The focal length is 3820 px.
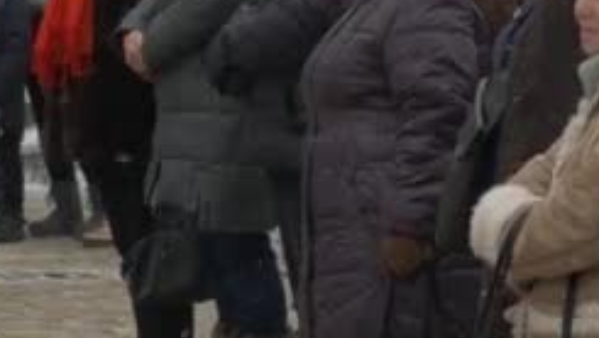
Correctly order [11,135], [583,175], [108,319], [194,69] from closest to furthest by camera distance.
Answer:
[583,175] → [194,69] → [108,319] → [11,135]

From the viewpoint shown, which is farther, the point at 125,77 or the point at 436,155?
the point at 125,77

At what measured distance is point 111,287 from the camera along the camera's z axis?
14.4m

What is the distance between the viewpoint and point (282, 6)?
10.1m

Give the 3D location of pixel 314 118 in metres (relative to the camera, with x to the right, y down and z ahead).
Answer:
(0.04, -0.13, 9.70)

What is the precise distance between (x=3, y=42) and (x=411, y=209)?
22.0ft

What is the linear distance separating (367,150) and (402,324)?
46cm

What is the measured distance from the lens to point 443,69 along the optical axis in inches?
370

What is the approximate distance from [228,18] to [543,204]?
3.18 meters

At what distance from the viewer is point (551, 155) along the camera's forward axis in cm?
768

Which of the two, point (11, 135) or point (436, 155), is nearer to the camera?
point (436, 155)

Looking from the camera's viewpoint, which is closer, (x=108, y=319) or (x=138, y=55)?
(x=138, y=55)

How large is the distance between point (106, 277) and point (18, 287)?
411mm

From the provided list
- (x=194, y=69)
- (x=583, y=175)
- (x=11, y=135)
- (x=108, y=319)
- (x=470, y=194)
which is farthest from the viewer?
(x=11, y=135)

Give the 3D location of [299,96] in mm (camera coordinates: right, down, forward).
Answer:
(0, -192, 10164)

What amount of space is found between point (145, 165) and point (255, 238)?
55 cm

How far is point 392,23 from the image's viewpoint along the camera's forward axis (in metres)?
9.51

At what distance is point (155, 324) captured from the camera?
11.1 meters

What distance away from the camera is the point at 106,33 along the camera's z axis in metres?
11.0

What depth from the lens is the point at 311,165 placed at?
9.71 m

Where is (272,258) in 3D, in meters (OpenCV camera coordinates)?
(-0.08, 0.25, 10.79)

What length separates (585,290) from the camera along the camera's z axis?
7325 mm

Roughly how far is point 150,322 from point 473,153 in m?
2.68
